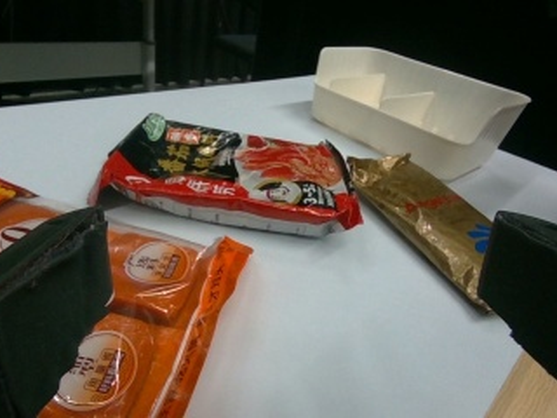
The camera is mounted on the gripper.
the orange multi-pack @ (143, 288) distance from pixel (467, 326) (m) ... 0.21
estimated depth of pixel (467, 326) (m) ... 0.25
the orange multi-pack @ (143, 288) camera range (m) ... 0.20
